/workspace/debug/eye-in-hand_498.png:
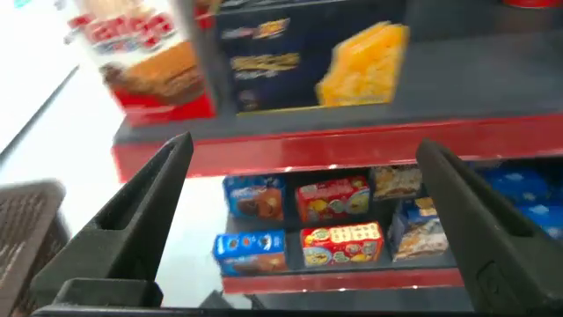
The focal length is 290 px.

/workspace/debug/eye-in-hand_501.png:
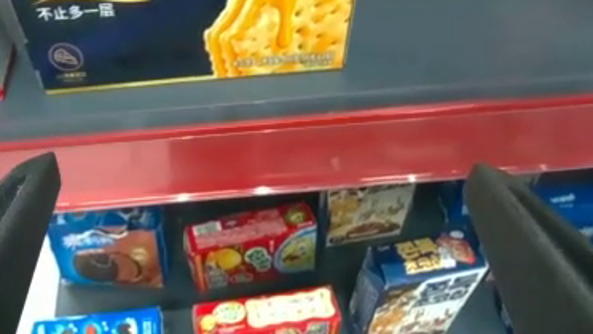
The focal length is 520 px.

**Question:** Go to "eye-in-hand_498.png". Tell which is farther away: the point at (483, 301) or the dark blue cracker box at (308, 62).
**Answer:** It would be the dark blue cracker box at (308, 62).

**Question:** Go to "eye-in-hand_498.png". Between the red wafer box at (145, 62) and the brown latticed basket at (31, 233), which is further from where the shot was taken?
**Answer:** The brown latticed basket is more distant.

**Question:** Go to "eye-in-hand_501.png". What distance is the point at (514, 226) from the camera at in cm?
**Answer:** About 11.0 centimetres.

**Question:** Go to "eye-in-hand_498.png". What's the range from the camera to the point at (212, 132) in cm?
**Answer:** 29.3 centimetres or so.

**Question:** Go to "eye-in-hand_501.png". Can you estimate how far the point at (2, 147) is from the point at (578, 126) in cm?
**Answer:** The distance is about 29.6 centimetres.

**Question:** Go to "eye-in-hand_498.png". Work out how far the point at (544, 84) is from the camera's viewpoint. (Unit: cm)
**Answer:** Looks like 29.9 centimetres.

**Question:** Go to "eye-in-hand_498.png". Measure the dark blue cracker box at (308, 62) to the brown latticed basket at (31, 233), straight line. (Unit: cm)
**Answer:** Just about 33.2 centimetres.

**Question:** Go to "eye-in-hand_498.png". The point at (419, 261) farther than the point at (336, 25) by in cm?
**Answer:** Roughly 34.9 centimetres.

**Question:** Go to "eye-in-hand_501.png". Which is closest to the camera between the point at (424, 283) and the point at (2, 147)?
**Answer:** Looks like the point at (2, 147).

